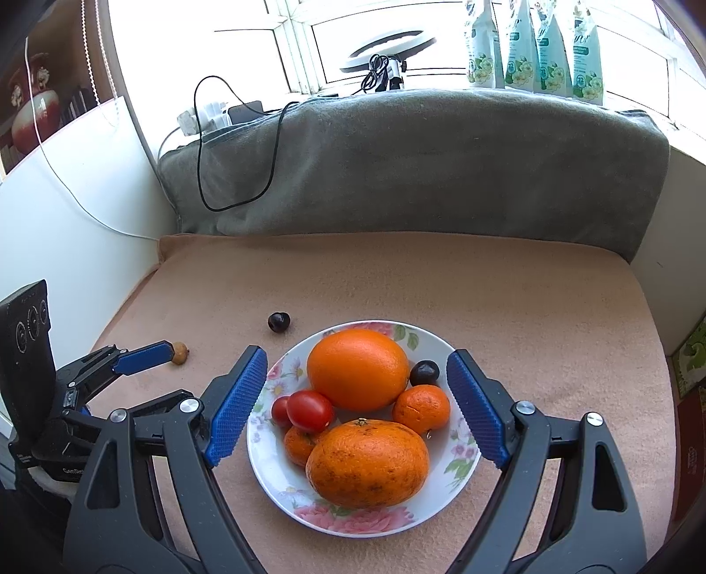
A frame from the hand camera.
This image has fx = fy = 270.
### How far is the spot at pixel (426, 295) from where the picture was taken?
Around 28.7 cm

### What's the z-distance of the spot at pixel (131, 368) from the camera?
Around 16.1 cm

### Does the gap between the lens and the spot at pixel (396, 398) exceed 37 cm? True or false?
False

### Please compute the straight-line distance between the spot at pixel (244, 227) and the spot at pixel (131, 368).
Around 30.9 cm

